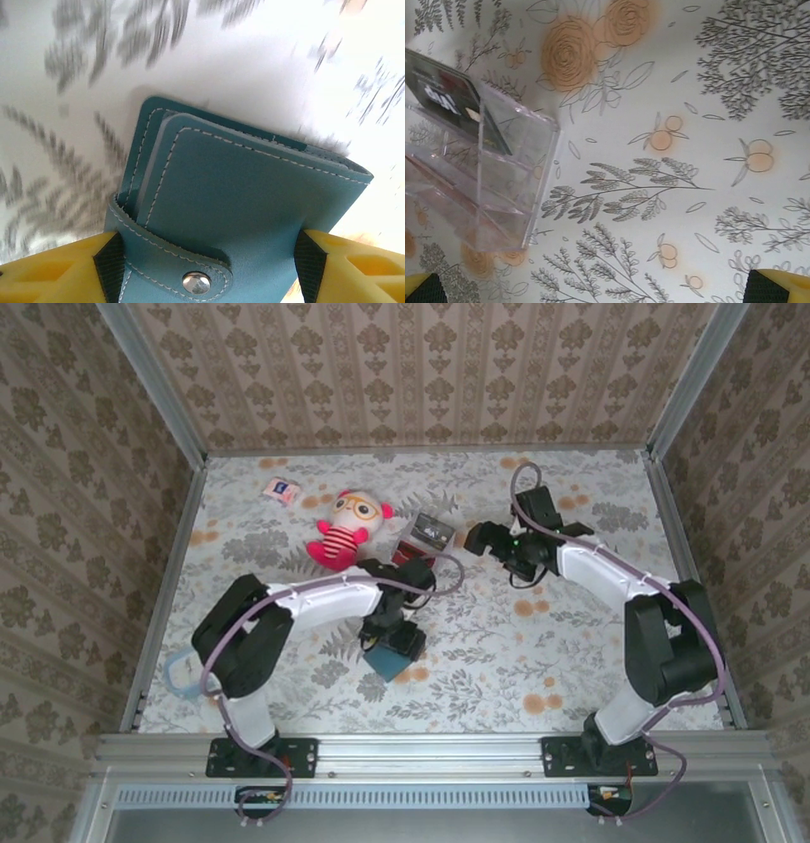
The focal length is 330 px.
With 10 inches more along my pointing direction, would I still be short of the dark credit card near (447, 100)?
No.
Left/right offset of the dark credit card near (447, 100) with respect to the end effector? (in inches)
Left: 3.1 inches.
What up/down adjustment of the end effector, in its own frame, centers it on the dark credit card near (447, 100)? (in inches)
Up: 1.0 inches.
